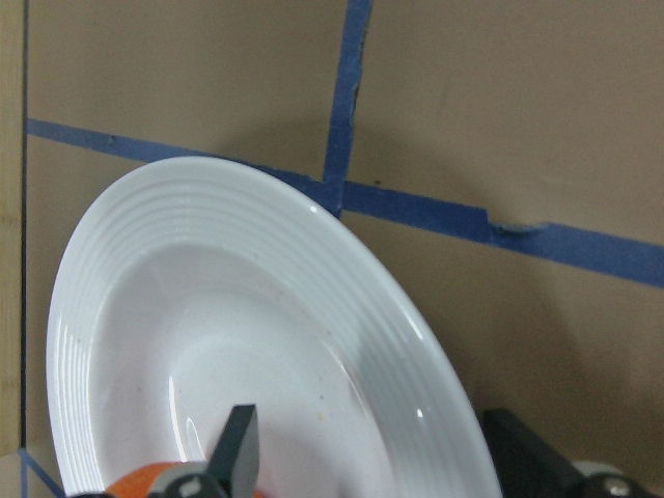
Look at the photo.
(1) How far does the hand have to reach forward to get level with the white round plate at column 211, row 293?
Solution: Roughly 1.1 in
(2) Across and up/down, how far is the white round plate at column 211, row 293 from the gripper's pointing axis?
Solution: Left 2.3 in and up 1.6 in
